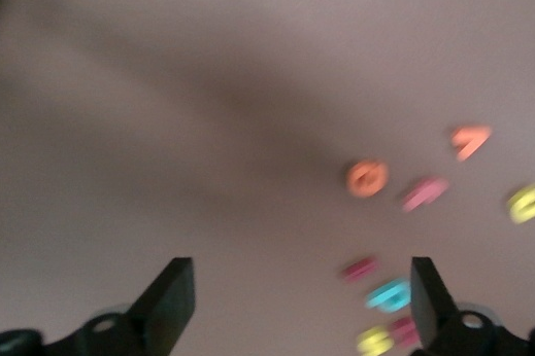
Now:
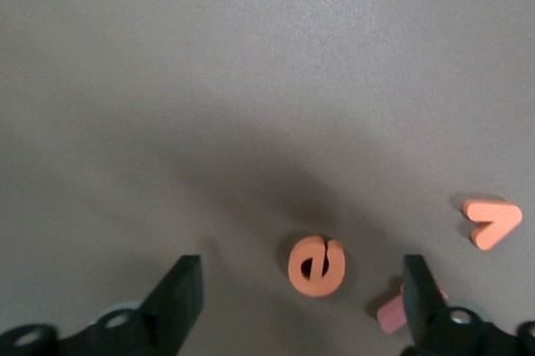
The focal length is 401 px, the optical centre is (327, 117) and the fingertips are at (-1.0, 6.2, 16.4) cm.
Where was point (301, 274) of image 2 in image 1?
[356, 185]
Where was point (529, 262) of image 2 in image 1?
[490, 164]
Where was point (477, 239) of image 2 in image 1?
[458, 155]
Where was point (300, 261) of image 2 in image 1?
[355, 178]
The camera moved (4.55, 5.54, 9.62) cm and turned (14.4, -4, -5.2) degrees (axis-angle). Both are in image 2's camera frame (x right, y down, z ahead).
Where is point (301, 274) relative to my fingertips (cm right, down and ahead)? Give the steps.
In image 1: (356, 185)
Lens distortion: small
With the camera's turn undone = (356, 185) rotated by (-14.4, 4, 5.2) degrees = (376, 301)
Disparity in x = 376 - 301 = 75 px
Pixels from centre = 376 - 327 = 49 px
Depth = (focal length * move right - pixels from centre * move ahead) / disparity = (401 * 4.55 - 49 * 9.62) / 75 = (1824.55 - 471.38) / 75 = 1353.17 / 75 = 18.0 cm
Right of the camera = (x - centre x) * depth / focal length = (301 - 327) * 18.0 / 401 = -1.2 cm
Down from the camera = (y - centre y) * depth / focal length = (274 - 117) * 18.0 / 401 = 7.0 cm
From the fingertips = (right, down, depth) - fingertips = (-1.2, 7.0, 18.0) - (-1.0, 6.2, 16.4) = (-0.2, 0.8, 1.6) cm
Would the fingertips close on that exact spot? maybe
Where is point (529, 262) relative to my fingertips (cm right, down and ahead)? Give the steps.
In image 1: (490, 164)
Lens distortion: small, but the shift is too small to rely on once the turn is undone
Depth ≈ 18.9 cm
Right of the camera = (x - centre x) * depth / focal length = (529 - 327) * 18.9 / 401 = 9.5 cm
Down from the camera = (y - centre y) * depth / focal length = (262 - 117) * 18.9 / 401 = 6.8 cm
From the fingertips = (right, down, depth) - fingertips = (9.5, 6.8, 18.9) - (-1.0, 6.2, 16.4) = (10.5, 0.6, 2.5) cm
Would the fingertips close on that exact spot? no
